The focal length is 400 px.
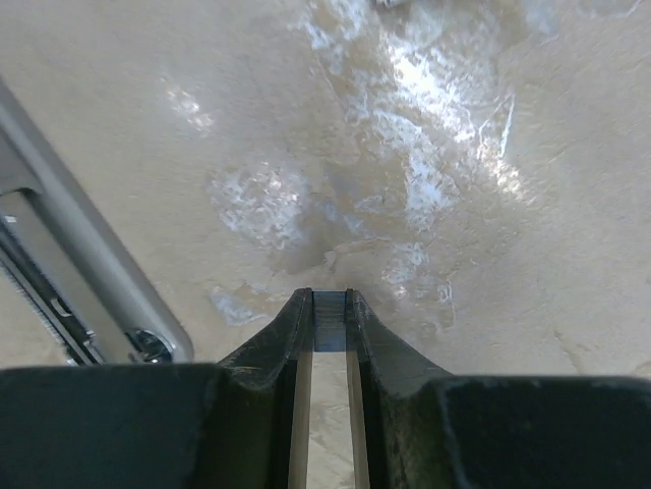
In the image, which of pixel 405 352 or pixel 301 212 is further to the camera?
pixel 301 212

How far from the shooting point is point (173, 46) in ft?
0.478

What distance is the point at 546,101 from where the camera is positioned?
0.484ft

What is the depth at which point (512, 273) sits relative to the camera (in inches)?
6.84

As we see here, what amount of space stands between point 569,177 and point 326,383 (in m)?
0.143

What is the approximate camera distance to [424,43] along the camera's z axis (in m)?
0.142

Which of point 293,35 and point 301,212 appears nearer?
point 293,35

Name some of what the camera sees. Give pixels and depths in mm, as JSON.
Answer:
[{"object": "staples", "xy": [328, 332], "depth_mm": 154}]

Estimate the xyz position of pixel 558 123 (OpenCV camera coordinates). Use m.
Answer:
(0.086, -0.048, 0.150)

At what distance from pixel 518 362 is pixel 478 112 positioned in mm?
118

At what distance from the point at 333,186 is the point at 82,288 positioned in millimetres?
109

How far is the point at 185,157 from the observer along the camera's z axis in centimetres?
16.1

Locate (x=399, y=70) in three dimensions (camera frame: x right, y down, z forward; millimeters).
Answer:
(24, -66, 146)

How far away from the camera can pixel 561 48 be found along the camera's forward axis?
14.1 cm

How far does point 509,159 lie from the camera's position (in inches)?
6.14

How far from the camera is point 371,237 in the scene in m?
0.170

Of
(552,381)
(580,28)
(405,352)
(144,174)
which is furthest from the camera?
(144,174)

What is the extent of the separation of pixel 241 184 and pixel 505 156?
106mm
